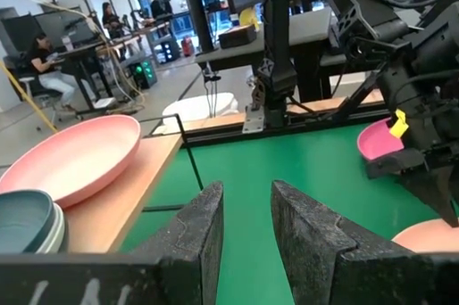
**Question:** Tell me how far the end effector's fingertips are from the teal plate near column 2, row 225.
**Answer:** approximately 0.286 meters

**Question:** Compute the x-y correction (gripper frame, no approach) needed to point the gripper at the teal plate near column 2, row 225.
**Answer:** left by 0.225 meters, then down by 0.111 meters

